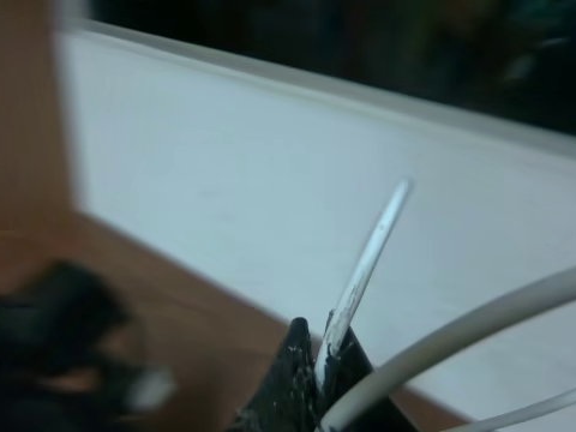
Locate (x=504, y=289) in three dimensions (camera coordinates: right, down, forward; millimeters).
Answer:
(251, 86, 436)

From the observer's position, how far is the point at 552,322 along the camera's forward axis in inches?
16.55

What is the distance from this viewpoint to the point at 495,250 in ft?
1.404

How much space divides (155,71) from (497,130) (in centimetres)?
47.5

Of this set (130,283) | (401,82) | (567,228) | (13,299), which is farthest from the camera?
(130,283)

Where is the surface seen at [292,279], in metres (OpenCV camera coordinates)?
(0.008, 0.095, 0.591)

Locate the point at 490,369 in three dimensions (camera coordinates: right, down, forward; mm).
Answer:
(256, 194, 477)

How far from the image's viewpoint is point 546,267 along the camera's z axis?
406 millimetres

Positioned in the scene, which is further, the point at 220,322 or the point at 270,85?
the point at 220,322

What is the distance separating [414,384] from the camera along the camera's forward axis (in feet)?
1.788

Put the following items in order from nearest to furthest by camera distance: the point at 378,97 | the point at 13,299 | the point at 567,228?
the point at 13,299, the point at 567,228, the point at 378,97

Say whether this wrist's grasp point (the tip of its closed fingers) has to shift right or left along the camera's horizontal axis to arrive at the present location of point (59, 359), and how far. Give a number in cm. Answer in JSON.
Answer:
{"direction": "left", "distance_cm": 15.4}

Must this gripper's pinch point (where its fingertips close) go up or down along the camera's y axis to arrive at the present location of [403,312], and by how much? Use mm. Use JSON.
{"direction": "down", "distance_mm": 95}

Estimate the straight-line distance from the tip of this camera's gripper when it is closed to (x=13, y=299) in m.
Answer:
0.244

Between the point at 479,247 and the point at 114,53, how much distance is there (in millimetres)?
597

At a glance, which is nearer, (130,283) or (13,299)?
(13,299)

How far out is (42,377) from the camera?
0.252 m

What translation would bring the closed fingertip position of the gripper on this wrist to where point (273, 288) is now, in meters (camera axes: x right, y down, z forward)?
(-0.027, 0.080, 0.523)

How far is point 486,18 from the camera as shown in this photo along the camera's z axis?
44.1cm

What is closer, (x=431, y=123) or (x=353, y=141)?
(x=431, y=123)

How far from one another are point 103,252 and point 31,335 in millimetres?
536

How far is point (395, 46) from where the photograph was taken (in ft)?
1.622

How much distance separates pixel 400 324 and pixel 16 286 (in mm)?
596

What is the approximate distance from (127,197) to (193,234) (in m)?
0.159

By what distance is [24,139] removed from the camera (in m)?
0.694

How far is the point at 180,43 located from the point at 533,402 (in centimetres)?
69.0

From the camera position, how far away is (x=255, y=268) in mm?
623
